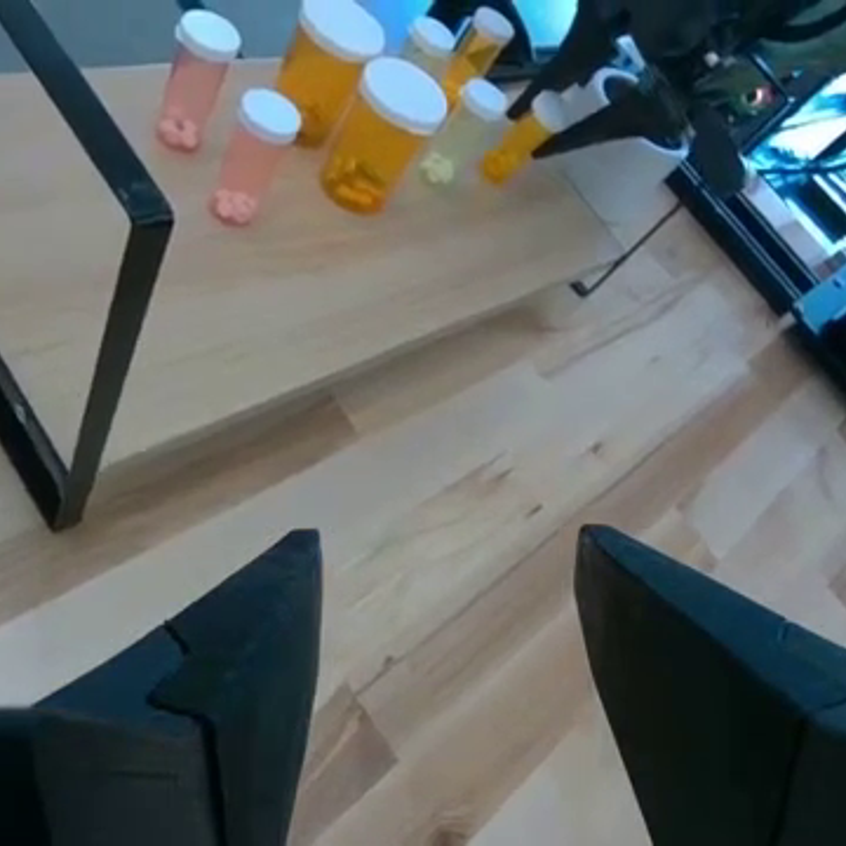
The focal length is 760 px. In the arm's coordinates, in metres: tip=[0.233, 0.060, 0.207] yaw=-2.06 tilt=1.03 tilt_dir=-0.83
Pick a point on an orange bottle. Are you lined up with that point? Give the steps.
Orange bottle: at (513, 142)
Going straight down, the gripper lands at: (113, 785)
Gap right in the picture ≈ 0.152 m
Gap up in the picture ≈ 0.361 m
Picture right, in the arm's axes = (cos(yaw), sin(yaw)) = (cos(-2.06), sin(-2.06)) = (-0.470, -0.883)
Picture up, in the arm's axes = (-sin(yaw), cos(yaw)) = (0.883, -0.470)
Move = gap right * picture right + gap up * picture up = 0.152 * (-0.470, -0.883) + 0.361 * (0.883, -0.470) = (0.247, -0.304) m
Goal = tip + move = (0.233, 0.060) + (0.247, -0.304) = (0.480, -0.244) m
Length of the move = sqrt(0.247^2 + (-0.304)^2) = 0.392 m
Lined up (within 0.02 m)? 0.392 >= 0.02, so no
